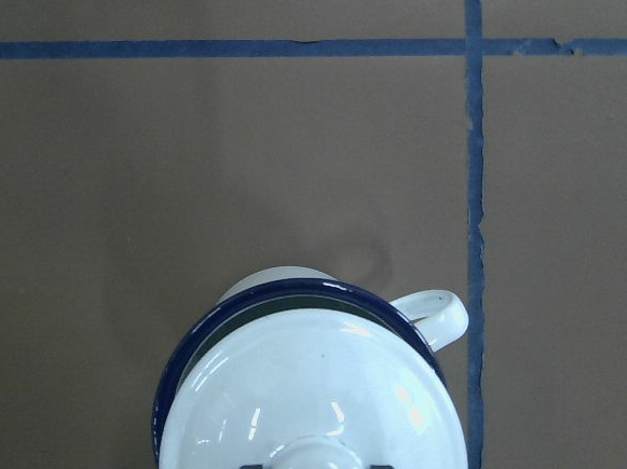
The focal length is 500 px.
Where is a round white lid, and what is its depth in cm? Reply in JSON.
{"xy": [321, 375], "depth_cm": 15.7}
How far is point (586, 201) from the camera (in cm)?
28.8
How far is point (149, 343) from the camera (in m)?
0.285
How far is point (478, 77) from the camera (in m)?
0.287
